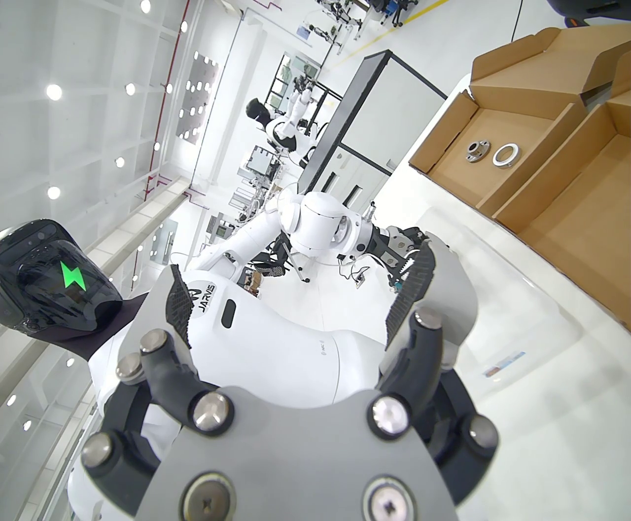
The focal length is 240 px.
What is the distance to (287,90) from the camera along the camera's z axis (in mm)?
4473

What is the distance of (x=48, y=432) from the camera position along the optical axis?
3.633 meters

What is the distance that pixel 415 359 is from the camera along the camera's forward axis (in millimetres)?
64

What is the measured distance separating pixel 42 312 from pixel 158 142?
5552 mm

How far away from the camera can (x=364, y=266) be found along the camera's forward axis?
219.3 centimetres

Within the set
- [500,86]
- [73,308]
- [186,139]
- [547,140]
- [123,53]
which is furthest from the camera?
[186,139]

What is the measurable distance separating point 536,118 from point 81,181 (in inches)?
191.64

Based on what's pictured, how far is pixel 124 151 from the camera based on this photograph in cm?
402.8

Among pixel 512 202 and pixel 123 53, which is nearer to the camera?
pixel 512 202

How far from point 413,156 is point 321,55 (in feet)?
16.166

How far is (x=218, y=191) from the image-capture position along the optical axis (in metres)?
5.562

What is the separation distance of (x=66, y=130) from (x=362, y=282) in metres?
4.088

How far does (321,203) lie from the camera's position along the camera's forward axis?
0.390 metres

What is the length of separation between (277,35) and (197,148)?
8.899 ft

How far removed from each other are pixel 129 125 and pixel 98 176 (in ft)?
3.277

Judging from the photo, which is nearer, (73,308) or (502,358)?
(502,358)

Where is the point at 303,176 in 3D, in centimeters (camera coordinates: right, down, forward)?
(0.2, -40.1, 124.7)

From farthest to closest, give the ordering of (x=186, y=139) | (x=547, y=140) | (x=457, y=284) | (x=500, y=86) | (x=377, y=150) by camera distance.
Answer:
(x=186, y=139) → (x=377, y=150) → (x=500, y=86) → (x=547, y=140) → (x=457, y=284)

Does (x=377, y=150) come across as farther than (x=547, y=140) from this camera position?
Yes

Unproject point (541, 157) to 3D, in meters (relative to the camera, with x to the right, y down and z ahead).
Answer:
(0.393, -0.156, 0.353)

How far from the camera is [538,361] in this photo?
0.299 metres

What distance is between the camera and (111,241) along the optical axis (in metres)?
4.124

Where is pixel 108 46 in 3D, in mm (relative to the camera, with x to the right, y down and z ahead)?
(-2555, -2758, 2922)
